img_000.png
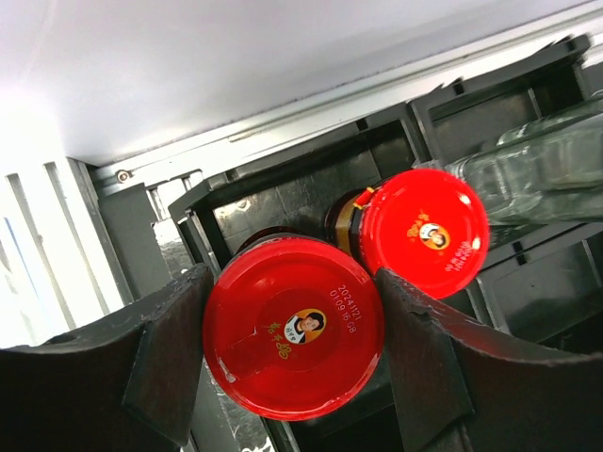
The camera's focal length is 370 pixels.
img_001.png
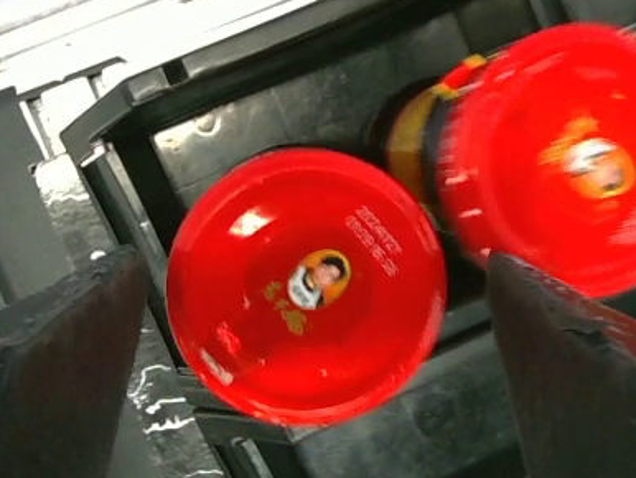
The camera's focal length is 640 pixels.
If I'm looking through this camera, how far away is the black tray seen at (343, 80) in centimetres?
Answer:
27.2
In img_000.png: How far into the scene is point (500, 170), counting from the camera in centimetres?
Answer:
23.8
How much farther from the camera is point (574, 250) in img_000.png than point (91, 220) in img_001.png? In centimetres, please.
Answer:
5.1
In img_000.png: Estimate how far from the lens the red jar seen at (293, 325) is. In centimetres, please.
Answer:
12.4
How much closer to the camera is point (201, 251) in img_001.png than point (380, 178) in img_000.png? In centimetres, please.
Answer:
16.9
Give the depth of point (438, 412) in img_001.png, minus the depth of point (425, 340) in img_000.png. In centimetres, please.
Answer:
20.6
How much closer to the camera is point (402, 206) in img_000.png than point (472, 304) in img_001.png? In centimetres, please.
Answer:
3.9
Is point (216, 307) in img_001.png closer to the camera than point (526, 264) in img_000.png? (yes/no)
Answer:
yes
